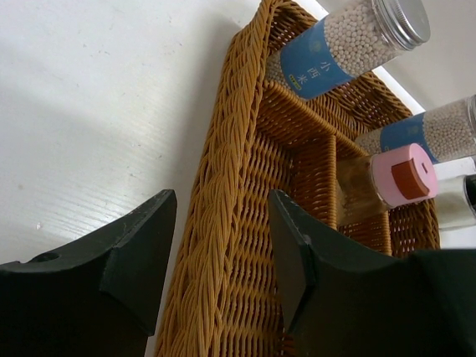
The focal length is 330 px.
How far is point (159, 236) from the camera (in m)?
0.12
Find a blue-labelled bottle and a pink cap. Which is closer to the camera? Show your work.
Blue-labelled bottle: pixel (383, 23), depth: about 23.3 cm
Pink cap: pixel (403, 174), depth: about 25.6 cm
Compare the depths: 23.3 < 25.6
Closer: blue-labelled bottle
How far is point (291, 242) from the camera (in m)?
0.09
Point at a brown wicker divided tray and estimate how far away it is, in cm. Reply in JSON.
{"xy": [269, 139], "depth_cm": 32.6}
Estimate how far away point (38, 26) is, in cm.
22.4
